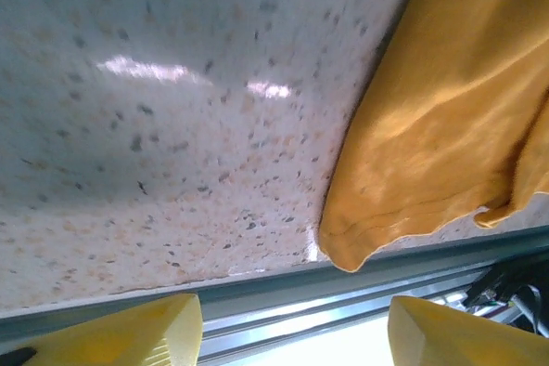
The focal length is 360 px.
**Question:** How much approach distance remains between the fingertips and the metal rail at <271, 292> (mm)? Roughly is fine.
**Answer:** 79mm

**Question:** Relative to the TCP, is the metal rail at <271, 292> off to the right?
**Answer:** no

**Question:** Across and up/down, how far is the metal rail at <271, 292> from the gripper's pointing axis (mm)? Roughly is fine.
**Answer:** left by 13mm, then down by 70mm

